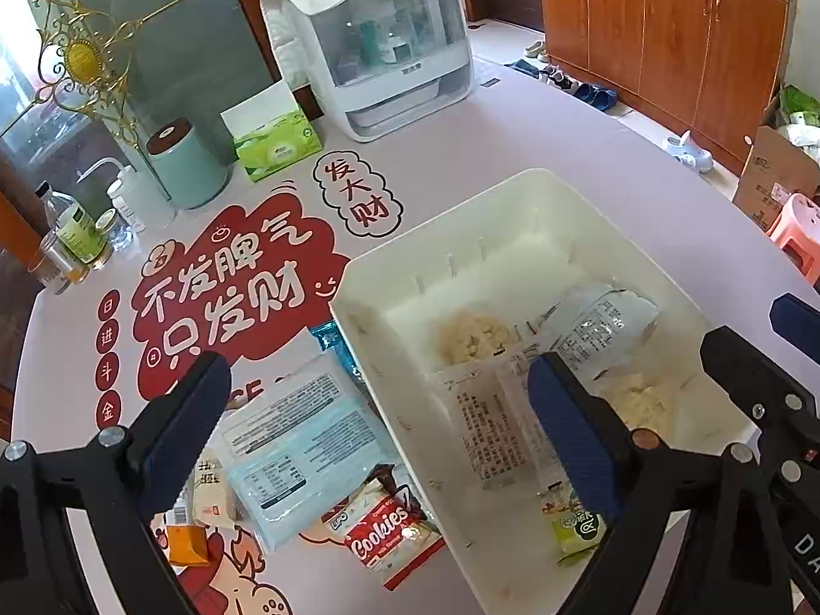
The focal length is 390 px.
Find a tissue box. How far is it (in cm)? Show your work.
Position in the image: (270, 127)
Edge pixels: (235, 151), (303, 113)
Size in pixels = √((303 - 235)² + (151 - 113)²) = 78 px
True size ≈ 12.5 cm
Distance = focal length · true size / size in pixels = 390 · 12.5 / 78 = 62.5 cm
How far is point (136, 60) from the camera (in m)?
0.524
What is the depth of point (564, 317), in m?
0.287
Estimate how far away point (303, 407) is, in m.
0.297
